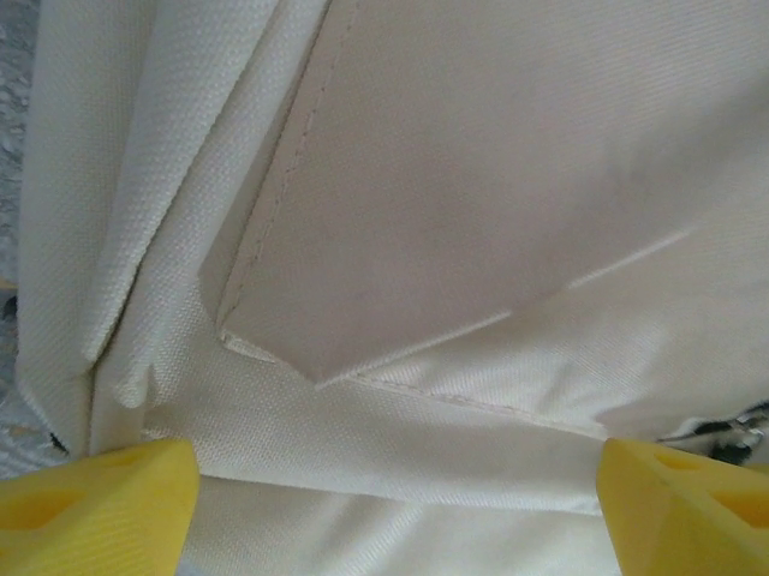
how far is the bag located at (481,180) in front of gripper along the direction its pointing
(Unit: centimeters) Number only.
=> 3.4
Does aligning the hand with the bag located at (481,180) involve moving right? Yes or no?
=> yes
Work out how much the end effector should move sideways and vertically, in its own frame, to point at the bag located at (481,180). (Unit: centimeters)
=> right 1.8, then up 4.9
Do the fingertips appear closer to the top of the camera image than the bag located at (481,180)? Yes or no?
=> no
